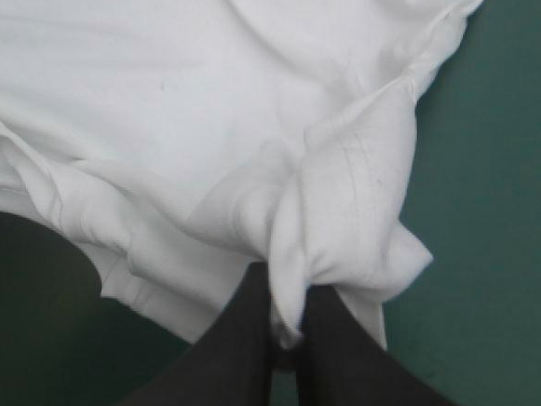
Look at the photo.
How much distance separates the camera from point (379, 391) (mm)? ~68 millimetres
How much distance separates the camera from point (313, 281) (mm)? ~108 millimetres
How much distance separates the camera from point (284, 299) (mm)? ~103 millimetres
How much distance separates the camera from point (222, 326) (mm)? ~88 millimetres
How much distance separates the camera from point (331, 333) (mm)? ~85 millimetres
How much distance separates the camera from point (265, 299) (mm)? ~99 millimetres
